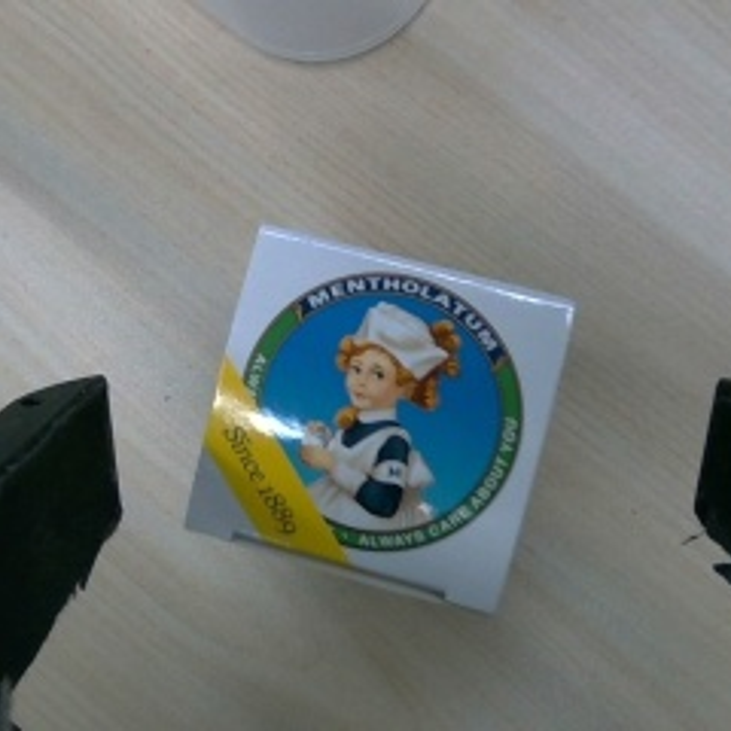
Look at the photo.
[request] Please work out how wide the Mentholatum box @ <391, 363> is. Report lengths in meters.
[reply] It's about 0.044 m across.
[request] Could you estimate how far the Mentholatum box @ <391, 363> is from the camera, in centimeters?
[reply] Somewhere near 9.0 cm.
